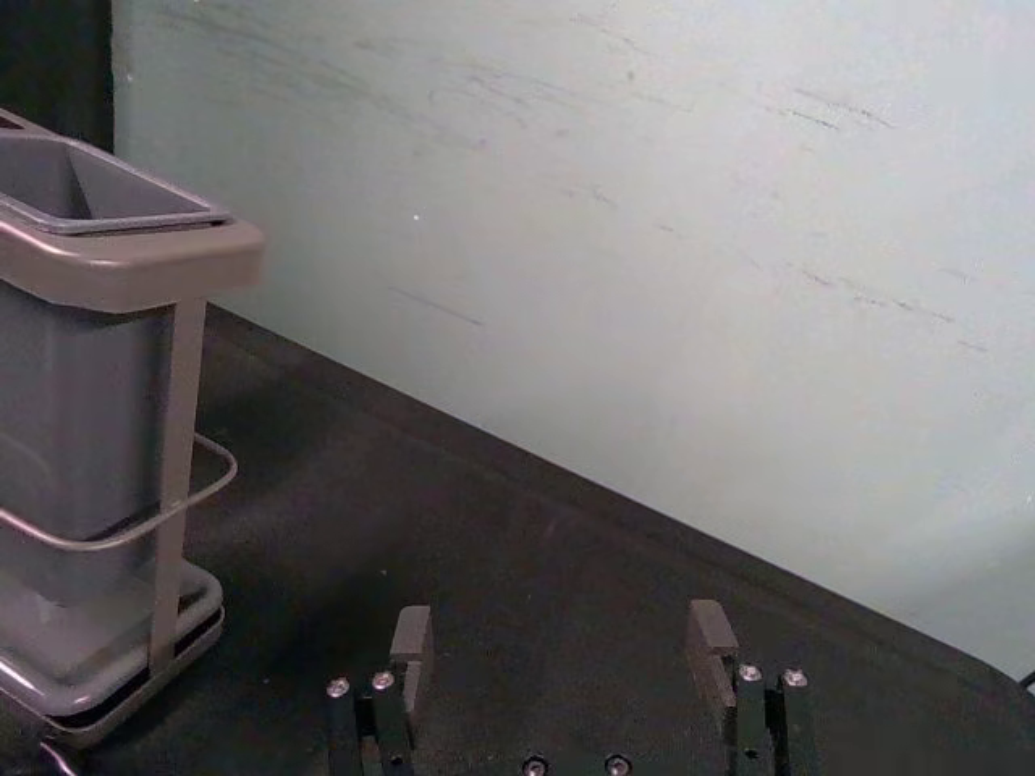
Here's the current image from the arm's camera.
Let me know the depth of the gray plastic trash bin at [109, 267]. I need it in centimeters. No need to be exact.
13 cm
